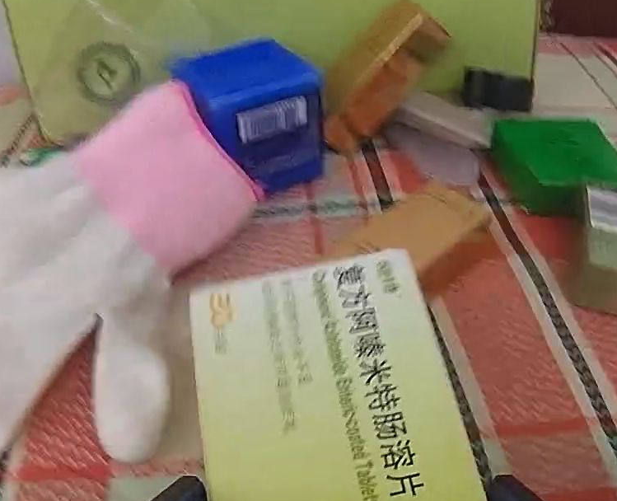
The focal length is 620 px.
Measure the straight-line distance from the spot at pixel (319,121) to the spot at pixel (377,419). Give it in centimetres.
16.4 cm

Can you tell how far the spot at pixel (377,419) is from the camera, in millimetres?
137 mm

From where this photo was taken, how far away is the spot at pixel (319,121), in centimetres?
26.9 cm

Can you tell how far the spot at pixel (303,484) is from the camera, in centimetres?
13.0 cm

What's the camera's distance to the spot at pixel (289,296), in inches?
6.4 in

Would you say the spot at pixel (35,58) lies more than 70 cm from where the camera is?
No

